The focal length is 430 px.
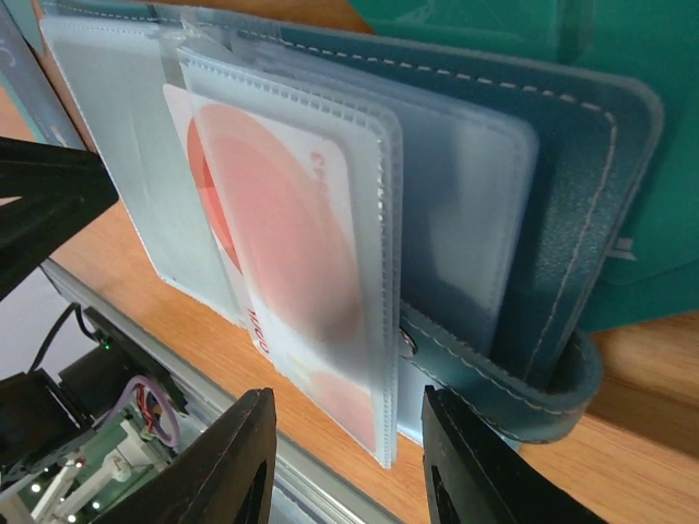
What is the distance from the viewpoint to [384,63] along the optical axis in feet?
0.215

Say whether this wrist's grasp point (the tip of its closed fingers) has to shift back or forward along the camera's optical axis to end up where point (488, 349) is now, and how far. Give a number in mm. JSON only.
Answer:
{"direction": "back", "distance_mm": 18}

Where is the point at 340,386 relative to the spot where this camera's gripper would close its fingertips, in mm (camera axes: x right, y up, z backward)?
(-2, 3, -8)

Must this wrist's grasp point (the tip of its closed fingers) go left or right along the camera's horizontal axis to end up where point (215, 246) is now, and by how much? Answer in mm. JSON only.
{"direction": "left", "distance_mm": 38}

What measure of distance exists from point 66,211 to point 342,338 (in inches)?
5.66

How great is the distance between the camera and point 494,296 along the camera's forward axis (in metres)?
0.068

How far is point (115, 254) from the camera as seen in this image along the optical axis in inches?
11.02

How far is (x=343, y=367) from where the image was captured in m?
0.097

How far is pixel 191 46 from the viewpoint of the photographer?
0.258 feet

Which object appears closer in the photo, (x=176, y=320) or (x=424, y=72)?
(x=424, y=72)

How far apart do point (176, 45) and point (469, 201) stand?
68mm

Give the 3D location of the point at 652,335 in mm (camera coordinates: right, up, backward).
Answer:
(47, -12, -66)

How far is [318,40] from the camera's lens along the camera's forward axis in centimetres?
7.1

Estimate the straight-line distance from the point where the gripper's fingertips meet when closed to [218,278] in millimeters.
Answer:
64

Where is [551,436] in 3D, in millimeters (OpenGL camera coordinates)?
(34, -30, -72)

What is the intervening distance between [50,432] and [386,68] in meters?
0.460

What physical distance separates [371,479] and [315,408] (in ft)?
0.137

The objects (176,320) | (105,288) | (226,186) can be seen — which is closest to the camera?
(226,186)

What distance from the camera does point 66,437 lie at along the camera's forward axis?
0.394 meters

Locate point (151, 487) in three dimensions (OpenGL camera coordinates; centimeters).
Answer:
(-2.6, -3.0, -5.6)

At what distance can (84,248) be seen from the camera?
34.1 centimetres

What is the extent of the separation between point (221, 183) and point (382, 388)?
0.055 meters

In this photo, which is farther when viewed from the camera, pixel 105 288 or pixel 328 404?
pixel 105 288

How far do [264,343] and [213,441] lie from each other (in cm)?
6.2

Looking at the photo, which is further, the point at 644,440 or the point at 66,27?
the point at 66,27

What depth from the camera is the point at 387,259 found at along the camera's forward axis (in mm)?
67

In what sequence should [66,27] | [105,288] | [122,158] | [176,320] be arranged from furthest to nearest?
1. [105,288]
2. [176,320]
3. [122,158]
4. [66,27]
